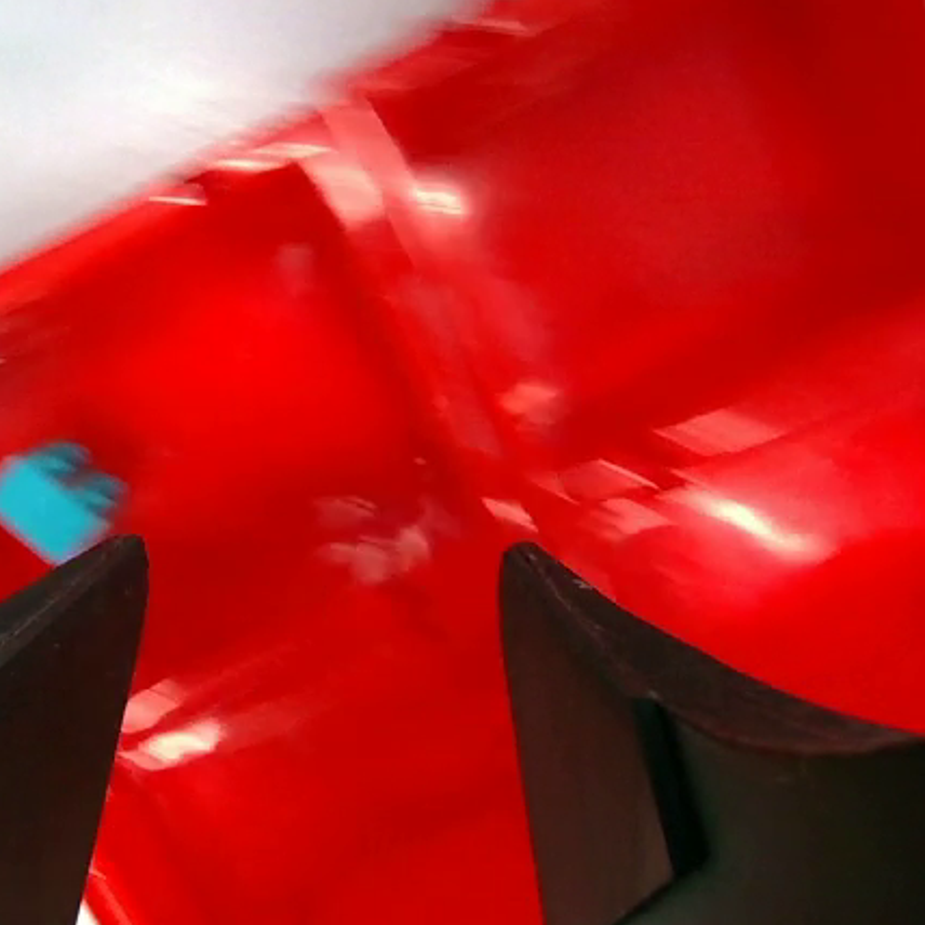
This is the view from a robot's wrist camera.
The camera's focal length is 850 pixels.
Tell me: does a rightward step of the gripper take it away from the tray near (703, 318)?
no
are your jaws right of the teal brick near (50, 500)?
yes
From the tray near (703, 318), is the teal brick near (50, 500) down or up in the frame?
down
